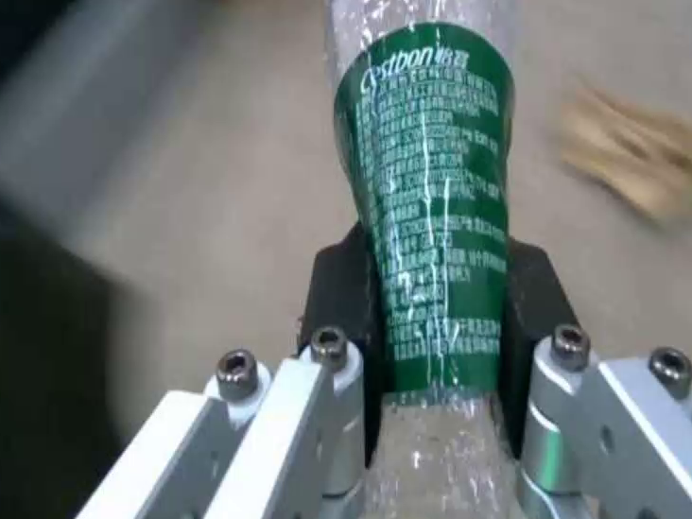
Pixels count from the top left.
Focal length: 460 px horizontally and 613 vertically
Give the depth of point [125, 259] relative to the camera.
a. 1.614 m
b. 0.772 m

b. 0.772 m

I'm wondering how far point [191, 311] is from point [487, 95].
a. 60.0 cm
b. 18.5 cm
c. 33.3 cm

a. 60.0 cm

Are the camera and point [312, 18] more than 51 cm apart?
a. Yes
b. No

a. Yes

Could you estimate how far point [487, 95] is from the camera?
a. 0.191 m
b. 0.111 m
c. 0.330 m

b. 0.111 m

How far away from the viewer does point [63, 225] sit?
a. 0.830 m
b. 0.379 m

a. 0.830 m

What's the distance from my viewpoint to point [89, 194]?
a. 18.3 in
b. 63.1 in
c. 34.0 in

c. 34.0 in

